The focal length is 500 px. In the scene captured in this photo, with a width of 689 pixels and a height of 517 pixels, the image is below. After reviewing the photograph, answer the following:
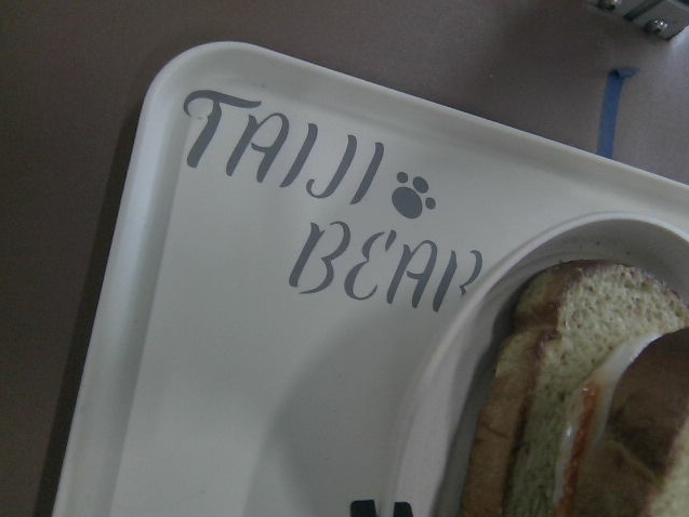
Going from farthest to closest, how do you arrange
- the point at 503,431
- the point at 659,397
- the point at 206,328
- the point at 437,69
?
the point at 437,69 > the point at 206,328 > the point at 503,431 > the point at 659,397

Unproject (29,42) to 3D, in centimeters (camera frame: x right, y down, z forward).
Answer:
(-11.1, -7.6, 17.6)

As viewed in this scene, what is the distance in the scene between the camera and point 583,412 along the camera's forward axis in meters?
0.155

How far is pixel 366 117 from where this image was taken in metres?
0.211

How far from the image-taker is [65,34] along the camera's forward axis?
0.591 feet

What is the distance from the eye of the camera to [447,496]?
0.172 m

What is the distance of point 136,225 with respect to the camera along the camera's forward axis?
0.179 m

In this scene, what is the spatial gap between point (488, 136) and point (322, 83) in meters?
0.078

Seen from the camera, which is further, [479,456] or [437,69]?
[437,69]

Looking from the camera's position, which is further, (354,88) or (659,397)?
(354,88)

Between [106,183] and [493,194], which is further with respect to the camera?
[493,194]

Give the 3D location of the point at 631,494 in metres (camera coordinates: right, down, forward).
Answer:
(0.078, 0.065, 0.136)

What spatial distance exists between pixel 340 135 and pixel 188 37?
0.069 meters

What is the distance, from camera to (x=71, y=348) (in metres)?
0.168

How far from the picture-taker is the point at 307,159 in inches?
7.93

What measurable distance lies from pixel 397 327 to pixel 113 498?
0.390ft

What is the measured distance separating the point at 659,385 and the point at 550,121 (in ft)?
0.472

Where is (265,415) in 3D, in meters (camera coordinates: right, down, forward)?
(-0.029, 0.058, 0.186)

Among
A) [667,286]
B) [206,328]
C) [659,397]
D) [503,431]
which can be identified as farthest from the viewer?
[667,286]

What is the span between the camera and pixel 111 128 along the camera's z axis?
0.181 meters

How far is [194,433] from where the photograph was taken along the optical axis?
178 mm

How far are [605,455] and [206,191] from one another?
0.519ft
